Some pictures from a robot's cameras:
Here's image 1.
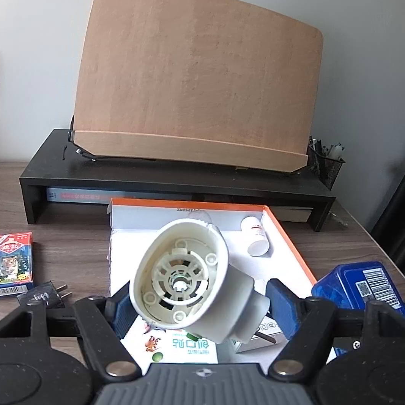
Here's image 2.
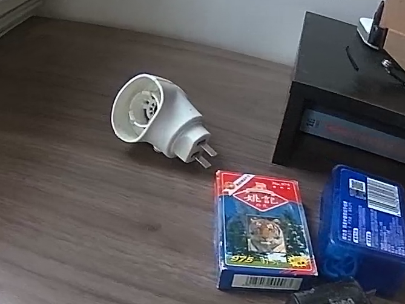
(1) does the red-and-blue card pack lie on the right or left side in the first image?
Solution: left
